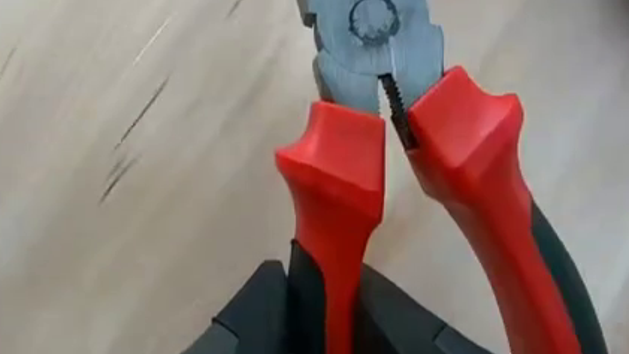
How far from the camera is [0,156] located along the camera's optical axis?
0.408 feet

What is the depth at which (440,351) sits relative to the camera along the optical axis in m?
0.067

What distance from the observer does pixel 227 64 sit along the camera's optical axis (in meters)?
0.143

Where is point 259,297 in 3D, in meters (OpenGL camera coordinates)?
(-0.010, -0.022, -0.085)

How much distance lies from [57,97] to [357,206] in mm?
97

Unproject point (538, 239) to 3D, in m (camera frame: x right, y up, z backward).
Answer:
(0.040, -0.011, -0.091)

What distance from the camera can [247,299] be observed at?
0.084 meters

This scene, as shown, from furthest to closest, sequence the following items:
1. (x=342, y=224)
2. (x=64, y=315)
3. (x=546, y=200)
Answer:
(x=546, y=200) > (x=64, y=315) > (x=342, y=224)

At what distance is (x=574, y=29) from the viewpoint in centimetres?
17.6

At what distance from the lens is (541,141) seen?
0.553 ft

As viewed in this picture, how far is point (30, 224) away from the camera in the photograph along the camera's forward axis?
0.410ft

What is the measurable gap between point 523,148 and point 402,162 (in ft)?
0.143

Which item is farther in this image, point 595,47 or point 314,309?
point 595,47

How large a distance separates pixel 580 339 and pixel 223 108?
10.4 centimetres

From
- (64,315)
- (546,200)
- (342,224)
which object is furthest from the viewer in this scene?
(546,200)

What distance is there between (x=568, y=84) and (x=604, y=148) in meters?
0.025

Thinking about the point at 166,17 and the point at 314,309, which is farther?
the point at 166,17

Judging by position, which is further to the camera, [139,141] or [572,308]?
[139,141]

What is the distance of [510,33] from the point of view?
0.169 m

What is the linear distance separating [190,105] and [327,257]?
0.078 meters

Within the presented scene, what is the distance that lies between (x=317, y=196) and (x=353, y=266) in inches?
0.53

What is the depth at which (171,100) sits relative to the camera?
13.8 cm

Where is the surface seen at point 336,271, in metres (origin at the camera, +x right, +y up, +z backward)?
(0.004, -0.016, -0.081)
